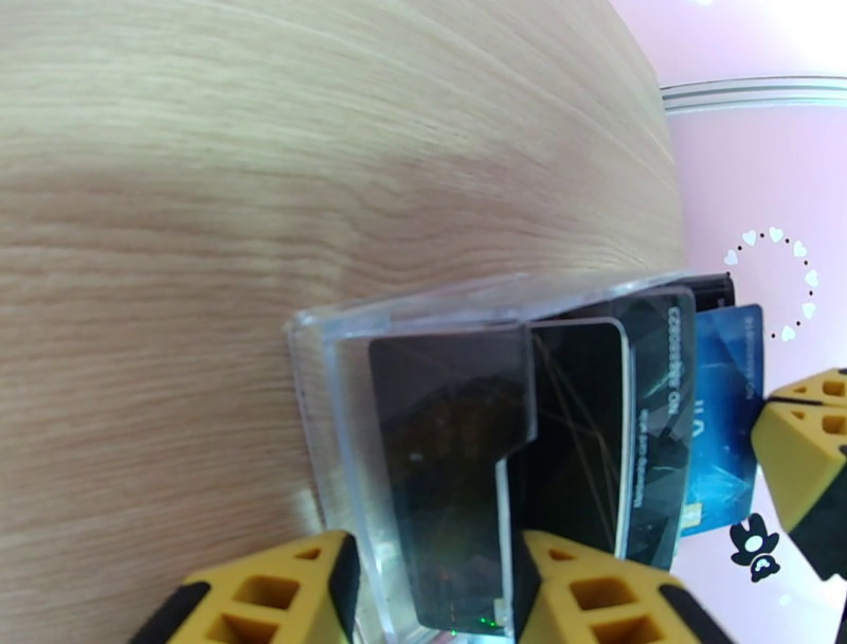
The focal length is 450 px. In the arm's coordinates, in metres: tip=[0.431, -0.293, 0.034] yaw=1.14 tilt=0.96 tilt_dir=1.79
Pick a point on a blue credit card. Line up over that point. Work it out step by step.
Blue credit card: at (731, 345)
Spot straight below the gripper: (439, 548)
Offset right in the image ≈ 0.065 m
Offset up in the image ≈ 0.044 m
Image right, in the arm's axes = (cos(yaw), sin(yaw)) = (cos(1.14), sin(1.14)) = (0.418, 0.909)
Image up, in the arm's axes = (-sin(yaw), cos(yaw)) = (-0.909, 0.418)
Move = offset right · image right + offset up · image up = 0.065 · (0.418, 0.909) + 0.044 · (-0.909, 0.418) = (-0.013, 0.077) m
Target = tip + move = (0.431, -0.293) + (-0.013, 0.077) = (0.418, -0.216) m
Length of the move = √((-0.013)² + 0.077²) = 0.078 m
Lined up to begin with (within 0.02 m)? 0.078 ≥ 0.02, so no
